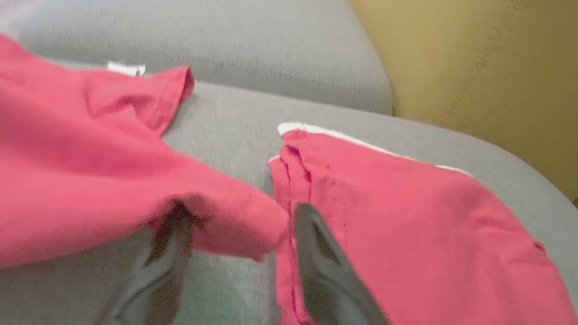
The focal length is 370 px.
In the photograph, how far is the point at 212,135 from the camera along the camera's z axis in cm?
27.8

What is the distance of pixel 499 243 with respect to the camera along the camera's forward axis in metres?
0.219

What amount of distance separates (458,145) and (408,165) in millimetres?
198

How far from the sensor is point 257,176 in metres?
0.249

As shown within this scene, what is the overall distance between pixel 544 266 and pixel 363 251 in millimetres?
108

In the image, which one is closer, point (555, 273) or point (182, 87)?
point (555, 273)

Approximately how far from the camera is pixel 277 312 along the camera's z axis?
17.4 cm

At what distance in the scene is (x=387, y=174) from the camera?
22.3 cm

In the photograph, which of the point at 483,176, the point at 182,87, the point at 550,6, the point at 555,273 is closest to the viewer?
the point at 555,273

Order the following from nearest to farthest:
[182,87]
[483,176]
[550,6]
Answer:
[182,87] → [483,176] → [550,6]

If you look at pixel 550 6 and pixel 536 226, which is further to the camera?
pixel 550 6

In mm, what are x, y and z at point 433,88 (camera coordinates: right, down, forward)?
(195, -100, 541)

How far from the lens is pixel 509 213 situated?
239 mm

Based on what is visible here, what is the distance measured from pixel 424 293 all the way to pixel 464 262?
0.036 m

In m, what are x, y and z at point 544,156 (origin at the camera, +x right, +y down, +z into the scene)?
(0.345, -0.006, 0.547)

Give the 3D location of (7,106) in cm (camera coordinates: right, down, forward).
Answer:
(-14.9, -3.0, 17.6)

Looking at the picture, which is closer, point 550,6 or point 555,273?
point 555,273

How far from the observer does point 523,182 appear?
0.387 m

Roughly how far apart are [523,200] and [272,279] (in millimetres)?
270

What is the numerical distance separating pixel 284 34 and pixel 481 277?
1.464 ft

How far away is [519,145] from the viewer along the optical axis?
20.96 inches

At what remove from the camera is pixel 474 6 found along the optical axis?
1.605 ft

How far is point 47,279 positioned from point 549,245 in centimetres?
33.9
